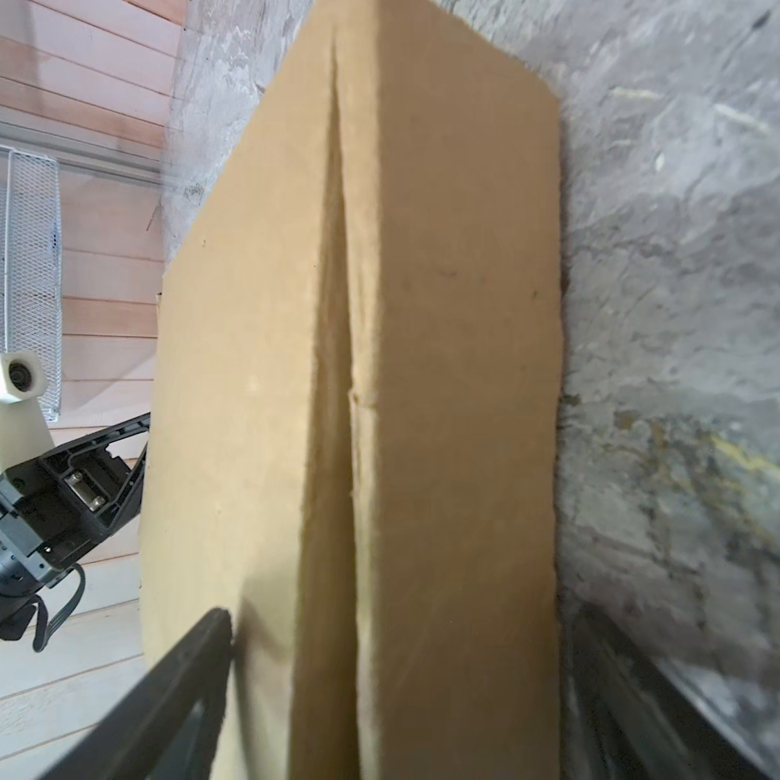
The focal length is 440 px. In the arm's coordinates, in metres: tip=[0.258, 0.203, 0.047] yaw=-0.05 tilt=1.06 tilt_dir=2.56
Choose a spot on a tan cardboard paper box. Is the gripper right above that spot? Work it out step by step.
Tan cardboard paper box: at (359, 380)
Spot straight below the gripper: (510, 586)
Error right in the picture ≈ 0.017 m (as if seen from straight overhead; perspective puts the point's pixel left of the landing spot)
Error up in the picture ≈ 0.050 m
Picture right, in the arm's axes = (cos(yaw), sin(yaw)) = (cos(-0.05), sin(-0.05)) = (0.999, -0.050)
Picture up, in the arm's axes = (-sin(yaw), cos(yaw)) = (0.050, 0.999)
Move = error right × picture right + error up × picture up = 0.017 × (0.999, -0.050) + 0.050 × (0.050, 0.999) = (0.019, 0.049) m
New position = tip + move = (0.258, 0.203) + (0.019, 0.049) = (0.277, 0.252) m
Length of the move = √(0.019² + 0.049²) = 0.053 m
Lined up (within 0.02 m)? 0.053 ≥ 0.02, so no
